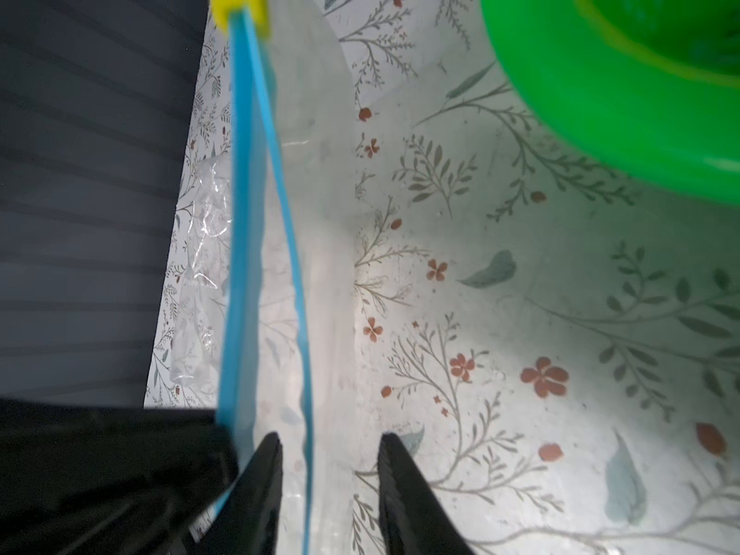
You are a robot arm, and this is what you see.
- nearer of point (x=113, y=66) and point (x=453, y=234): point (x=453, y=234)
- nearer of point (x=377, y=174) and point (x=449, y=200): point (x=449, y=200)
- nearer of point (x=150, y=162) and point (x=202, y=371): point (x=202, y=371)
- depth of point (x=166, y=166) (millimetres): 434
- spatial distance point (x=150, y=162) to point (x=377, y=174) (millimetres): 394
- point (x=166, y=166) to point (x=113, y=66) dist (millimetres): 125
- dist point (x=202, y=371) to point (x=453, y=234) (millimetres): 304
